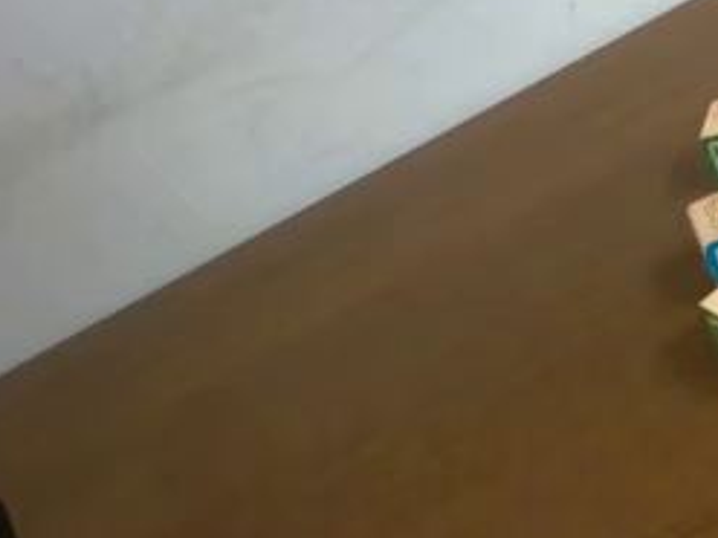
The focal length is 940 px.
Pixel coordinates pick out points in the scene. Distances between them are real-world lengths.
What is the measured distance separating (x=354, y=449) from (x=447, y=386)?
4.8cm

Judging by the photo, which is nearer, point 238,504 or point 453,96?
point 238,504

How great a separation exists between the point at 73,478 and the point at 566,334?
0.925ft

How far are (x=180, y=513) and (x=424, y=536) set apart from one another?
0.14 meters

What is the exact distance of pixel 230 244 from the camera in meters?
0.67

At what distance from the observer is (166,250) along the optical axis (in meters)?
0.67

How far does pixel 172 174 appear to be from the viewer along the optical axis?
2.106ft

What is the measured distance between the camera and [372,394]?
0.44 meters

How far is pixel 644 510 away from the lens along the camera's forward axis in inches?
12.01

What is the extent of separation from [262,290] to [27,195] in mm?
177

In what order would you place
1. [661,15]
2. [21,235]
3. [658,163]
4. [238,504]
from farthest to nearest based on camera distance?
[21,235] > [661,15] > [658,163] > [238,504]

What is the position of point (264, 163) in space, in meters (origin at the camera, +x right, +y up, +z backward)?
(-0.061, 0.071, -0.641)

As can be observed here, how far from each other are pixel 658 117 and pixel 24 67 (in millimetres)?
386

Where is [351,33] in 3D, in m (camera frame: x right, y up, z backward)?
(-0.004, 0.151, -0.601)

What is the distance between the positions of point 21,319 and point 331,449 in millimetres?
345

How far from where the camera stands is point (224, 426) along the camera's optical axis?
489 millimetres

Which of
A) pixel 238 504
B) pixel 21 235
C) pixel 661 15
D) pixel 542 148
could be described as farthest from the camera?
pixel 21 235

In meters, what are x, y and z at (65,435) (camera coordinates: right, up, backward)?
(-0.166, -0.095, -0.574)

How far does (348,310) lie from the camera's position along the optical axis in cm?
51.3

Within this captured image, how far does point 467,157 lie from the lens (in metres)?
0.58

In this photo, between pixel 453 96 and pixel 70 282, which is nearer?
pixel 453 96

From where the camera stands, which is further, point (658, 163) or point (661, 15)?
point (661, 15)

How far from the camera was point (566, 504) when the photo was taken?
1.071ft
